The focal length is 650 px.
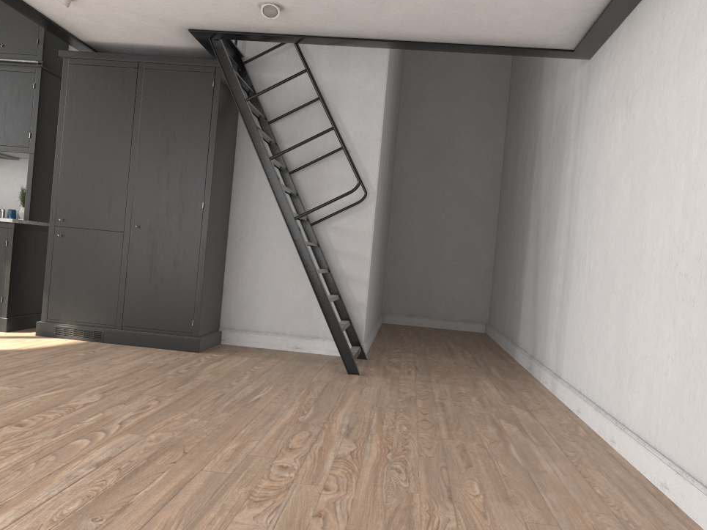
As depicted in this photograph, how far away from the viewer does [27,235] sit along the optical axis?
559 centimetres

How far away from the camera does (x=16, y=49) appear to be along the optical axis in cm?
560

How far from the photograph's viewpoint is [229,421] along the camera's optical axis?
10.6ft

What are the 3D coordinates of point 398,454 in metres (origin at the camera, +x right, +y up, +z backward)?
(0.21, -0.85, -2.94)

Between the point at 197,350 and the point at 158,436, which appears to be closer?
the point at 158,436

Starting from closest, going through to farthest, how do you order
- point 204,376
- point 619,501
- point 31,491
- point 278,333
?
point 31,491, point 619,501, point 204,376, point 278,333

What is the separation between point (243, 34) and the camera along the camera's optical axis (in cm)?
481

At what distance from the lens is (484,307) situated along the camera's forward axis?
9.18 meters

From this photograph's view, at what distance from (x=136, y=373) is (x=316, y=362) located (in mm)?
1550

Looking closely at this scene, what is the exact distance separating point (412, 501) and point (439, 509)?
11cm

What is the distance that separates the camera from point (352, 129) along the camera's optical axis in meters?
5.76

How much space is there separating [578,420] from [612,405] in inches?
19.4

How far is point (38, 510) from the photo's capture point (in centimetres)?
199

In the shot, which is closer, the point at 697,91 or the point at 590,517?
the point at 590,517

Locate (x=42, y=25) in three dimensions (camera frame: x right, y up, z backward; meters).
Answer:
(-2.39, 1.84, -4.98)

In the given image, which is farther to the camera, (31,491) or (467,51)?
(467,51)

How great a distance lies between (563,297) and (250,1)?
3042 millimetres

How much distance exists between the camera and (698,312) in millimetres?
2604

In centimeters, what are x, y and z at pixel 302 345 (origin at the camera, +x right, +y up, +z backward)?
(-45, -72, -577)

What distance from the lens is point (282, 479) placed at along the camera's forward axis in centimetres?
247

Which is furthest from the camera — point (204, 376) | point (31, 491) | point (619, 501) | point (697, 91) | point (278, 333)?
point (278, 333)

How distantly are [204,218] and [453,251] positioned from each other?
187 inches

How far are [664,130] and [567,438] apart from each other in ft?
5.45
